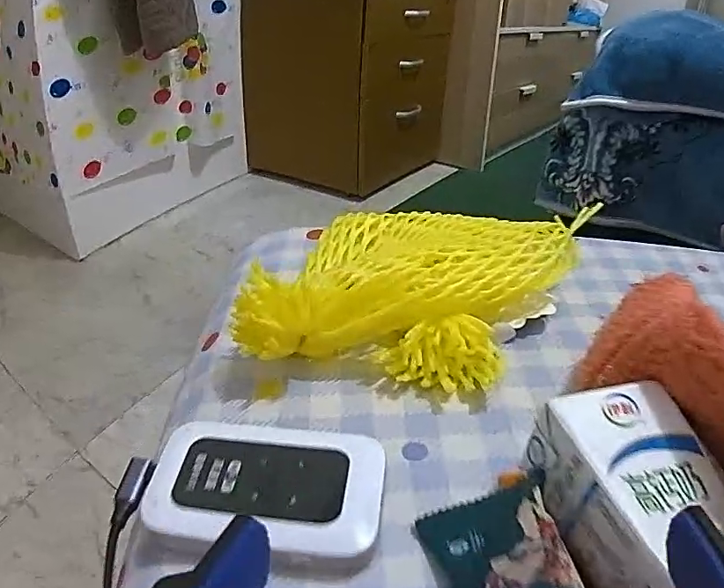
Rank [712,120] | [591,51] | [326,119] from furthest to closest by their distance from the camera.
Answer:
[591,51], [326,119], [712,120]

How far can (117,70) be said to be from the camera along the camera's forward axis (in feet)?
3.781

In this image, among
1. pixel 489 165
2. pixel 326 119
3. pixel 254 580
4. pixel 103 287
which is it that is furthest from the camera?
pixel 489 165

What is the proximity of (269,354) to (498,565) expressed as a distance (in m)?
0.141

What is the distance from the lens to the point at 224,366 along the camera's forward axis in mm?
287

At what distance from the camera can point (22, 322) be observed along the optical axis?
1.082m

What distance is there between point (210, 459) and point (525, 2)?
1.683 meters

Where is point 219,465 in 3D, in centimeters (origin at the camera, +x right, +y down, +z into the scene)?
(-5.9, 6.6, 20.7)

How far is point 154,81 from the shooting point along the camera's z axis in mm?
1249

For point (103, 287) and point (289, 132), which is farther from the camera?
point (289, 132)

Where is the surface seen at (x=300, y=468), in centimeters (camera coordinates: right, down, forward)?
(-2.5, 6.7, 20.4)

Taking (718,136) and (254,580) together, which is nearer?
(254,580)

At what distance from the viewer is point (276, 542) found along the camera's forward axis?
17.7cm

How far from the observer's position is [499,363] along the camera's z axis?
253 millimetres

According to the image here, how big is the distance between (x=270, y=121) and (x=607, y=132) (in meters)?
1.157

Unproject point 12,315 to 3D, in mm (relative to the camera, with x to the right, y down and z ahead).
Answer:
(-841, 14, 1104)

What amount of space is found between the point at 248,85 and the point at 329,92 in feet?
1.008

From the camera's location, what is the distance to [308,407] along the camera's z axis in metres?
0.257

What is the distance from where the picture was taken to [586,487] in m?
0.166

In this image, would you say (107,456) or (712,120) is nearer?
(712,120)

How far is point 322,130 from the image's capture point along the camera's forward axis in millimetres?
1422

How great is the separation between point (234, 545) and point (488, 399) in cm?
18.2
